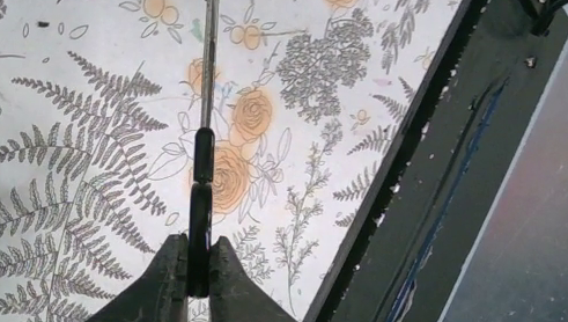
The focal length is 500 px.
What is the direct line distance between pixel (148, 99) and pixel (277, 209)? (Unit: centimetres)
It's about 10.9 centimetres.
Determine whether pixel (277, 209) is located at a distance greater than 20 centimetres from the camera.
yes
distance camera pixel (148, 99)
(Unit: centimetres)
Depth: 24.5 centimetres.
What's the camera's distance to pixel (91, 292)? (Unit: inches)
I'd estimate 9.4 inches.
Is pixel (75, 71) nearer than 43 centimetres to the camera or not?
yes
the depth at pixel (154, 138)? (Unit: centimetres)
About 25.0 centimetres.
